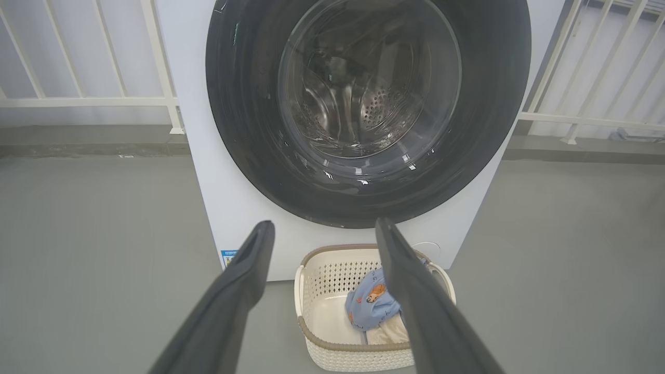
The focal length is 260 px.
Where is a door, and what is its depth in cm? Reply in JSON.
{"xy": [238, 104], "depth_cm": 35.4}
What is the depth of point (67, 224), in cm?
73.3
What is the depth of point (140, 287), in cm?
59.2
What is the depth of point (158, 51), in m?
0.920
